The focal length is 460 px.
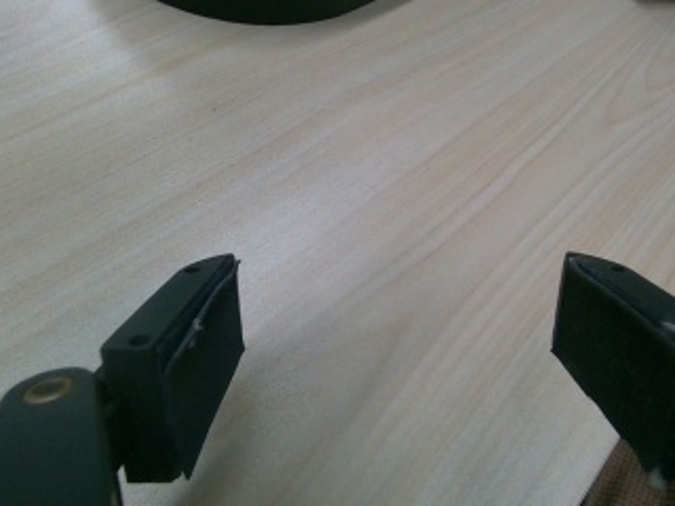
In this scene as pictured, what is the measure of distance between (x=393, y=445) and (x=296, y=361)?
0.116 feet

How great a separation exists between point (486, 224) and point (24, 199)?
14.6 cm

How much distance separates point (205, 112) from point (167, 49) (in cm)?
3.1

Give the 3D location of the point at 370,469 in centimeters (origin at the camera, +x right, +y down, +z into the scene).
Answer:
(0.9, 5.8, 12.1)

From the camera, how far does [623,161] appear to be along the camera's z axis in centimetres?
18.9

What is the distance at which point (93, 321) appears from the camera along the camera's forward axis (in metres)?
0.124

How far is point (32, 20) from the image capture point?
161 mm

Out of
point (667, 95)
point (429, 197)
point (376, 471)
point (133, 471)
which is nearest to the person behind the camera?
point (133, 471)

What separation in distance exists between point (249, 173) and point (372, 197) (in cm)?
4.2

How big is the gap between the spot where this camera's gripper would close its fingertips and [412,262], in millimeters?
38

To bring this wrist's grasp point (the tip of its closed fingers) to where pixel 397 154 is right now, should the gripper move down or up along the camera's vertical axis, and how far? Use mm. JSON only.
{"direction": "up", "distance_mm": 43}

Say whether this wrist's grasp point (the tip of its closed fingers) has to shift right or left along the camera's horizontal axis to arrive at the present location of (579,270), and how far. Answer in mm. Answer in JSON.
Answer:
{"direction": "right", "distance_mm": 34}

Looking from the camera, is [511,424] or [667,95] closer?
[511,424]

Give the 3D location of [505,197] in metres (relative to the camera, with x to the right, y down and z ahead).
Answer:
(0.063, -0.021, 0.168)

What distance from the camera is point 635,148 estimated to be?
7.61 inches

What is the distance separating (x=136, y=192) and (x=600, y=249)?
0.162 metres

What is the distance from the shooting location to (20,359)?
4.61 inches

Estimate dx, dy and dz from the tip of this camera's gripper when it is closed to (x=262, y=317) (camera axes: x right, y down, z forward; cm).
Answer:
(-3.5, 1.1, 2.0)

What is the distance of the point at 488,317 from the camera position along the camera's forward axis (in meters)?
0.146

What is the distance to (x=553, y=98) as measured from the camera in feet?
0.646

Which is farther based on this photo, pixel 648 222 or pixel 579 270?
pixel 648 222

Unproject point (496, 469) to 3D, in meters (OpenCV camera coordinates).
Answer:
(0.045, 0.061, 0.127)

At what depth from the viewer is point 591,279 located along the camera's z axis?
0.276 ft

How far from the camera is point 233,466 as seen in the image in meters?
0.116

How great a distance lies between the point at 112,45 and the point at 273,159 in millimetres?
71

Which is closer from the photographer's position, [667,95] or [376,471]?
[376,471]

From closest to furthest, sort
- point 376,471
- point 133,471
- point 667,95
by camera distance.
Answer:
point 133,471, point 376,471, point 667,95
